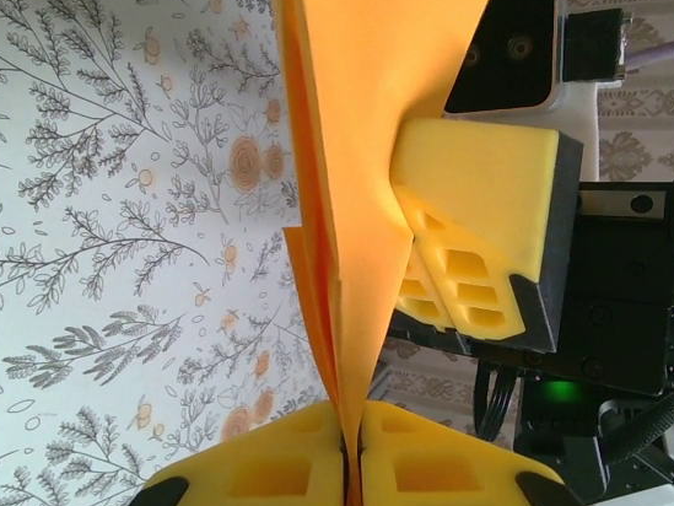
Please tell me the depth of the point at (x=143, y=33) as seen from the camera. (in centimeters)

The point at (x=143, y=33) sits about 24.7cm away.

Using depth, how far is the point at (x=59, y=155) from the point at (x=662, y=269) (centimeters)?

I'd say 23.4cm.

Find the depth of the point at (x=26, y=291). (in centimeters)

The point at (x=26, y=291) sits about 20.4cm away.

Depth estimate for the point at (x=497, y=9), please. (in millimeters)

Approximately 167mm.

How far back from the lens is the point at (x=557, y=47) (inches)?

It's about 6.3in away.

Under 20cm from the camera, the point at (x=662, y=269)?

Yes

